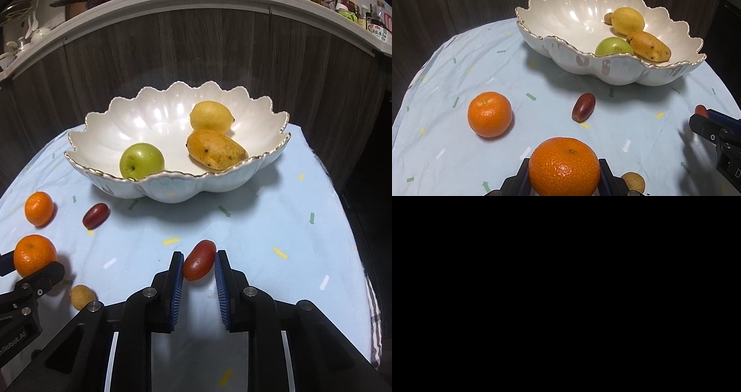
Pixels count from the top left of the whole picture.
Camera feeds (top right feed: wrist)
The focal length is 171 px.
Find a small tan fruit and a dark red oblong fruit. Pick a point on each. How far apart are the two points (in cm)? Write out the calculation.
Small tan fruit: at (634, 182), depth ≈ 11.7 cm
Dark red oblong fruit: at (584, 107), depth ≈ 16.6 cm
Difference in the image plane ≈ 6.9 cm
Depth difference = 16.6 − 11.7 = 4.9 cm
Distance = √(difference in the image plane² + depth difference²) = √(6.9² + 4.9²) = 8.5 cm
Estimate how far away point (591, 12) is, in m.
0.293
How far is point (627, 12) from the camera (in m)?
0.231
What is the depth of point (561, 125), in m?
0.169
